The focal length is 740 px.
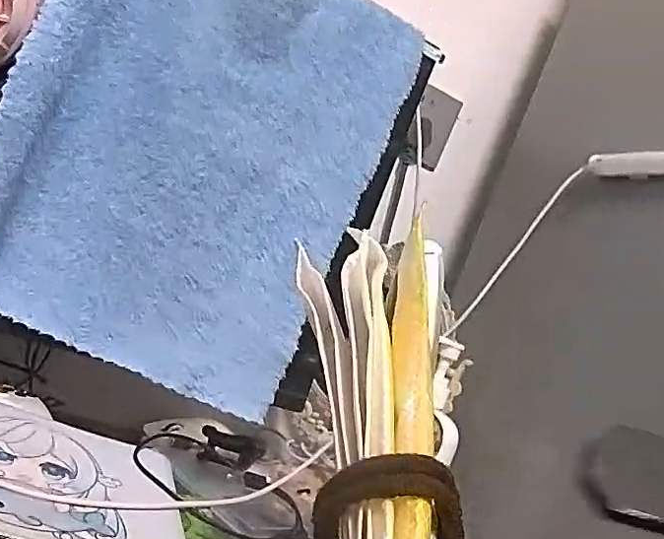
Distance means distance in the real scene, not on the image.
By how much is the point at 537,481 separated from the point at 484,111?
449 millimetres

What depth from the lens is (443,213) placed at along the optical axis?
2.762ft

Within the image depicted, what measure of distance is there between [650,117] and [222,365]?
427mm

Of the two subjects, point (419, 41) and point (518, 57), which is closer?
point (419, 41)

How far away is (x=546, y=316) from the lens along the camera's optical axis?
62.7 cm

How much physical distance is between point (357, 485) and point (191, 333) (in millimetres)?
492

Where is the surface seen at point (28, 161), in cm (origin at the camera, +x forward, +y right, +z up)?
(49.4, -21.5, 8.5)

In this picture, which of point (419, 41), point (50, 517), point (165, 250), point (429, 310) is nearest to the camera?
point (429, 310)

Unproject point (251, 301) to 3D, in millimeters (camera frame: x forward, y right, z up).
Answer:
(616, -67, -25)

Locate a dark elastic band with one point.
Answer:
[388,479]

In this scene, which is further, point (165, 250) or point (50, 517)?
point (165, 250)

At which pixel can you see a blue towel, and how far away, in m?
(191,159), 0.567 m

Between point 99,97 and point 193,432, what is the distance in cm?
33.0

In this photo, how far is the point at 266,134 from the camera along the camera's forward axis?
597 mm

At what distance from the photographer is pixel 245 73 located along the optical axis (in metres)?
0.579

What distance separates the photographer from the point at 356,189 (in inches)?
25.51

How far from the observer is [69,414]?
66.4 centimetres

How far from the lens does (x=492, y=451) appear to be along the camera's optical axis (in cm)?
62.7

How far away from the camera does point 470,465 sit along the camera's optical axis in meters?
0.647
